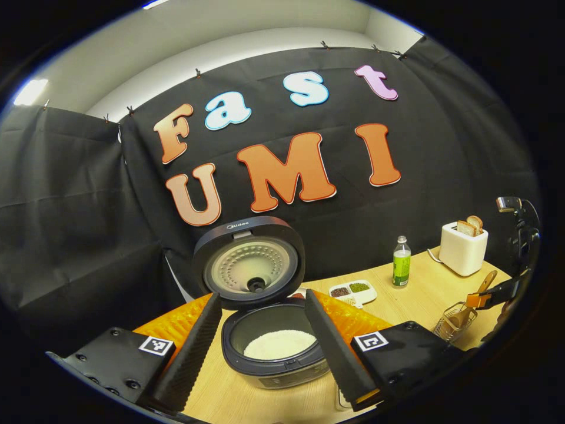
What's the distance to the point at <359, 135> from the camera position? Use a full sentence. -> Seen from the camera, the point at <359, 135> lies at a depth of 680 mm.
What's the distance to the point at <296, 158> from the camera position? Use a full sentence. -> Seen from the camera, the point at <296, 158> lies at a depth of 736 mm.
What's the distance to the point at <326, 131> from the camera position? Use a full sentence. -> Seen from the camera, the point at <326, 131> lies at a depth of 701 mm.
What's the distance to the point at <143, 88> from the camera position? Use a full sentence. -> Seen from the camera, the point at <143, 88> lies at a depth of 808 mm.
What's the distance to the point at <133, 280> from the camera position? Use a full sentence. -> Seen from the camera, the point at <133, 280> lies at a depth of 666 mm.
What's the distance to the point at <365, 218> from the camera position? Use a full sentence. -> Seen from the camera, the point at <365, 218> lies at a depth of 738 mm.
